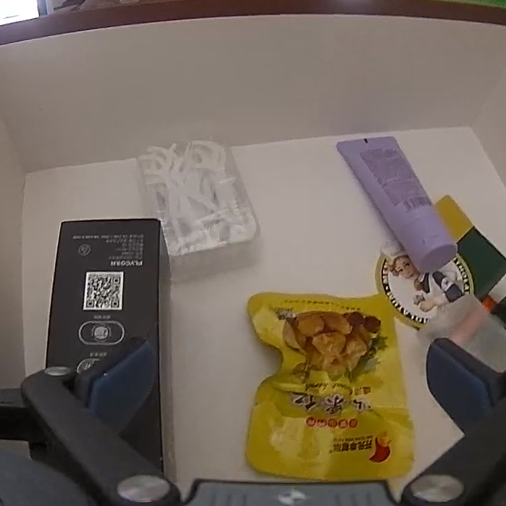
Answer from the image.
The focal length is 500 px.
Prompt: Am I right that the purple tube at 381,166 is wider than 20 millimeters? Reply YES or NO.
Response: YES

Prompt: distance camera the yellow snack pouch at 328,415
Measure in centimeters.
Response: 23.4 centimeters

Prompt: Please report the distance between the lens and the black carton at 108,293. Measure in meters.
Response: 0.182 meters

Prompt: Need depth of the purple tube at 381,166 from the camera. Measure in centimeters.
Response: 32.5 centimeters

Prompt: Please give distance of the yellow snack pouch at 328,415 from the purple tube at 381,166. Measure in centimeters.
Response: 16.6 centimeters

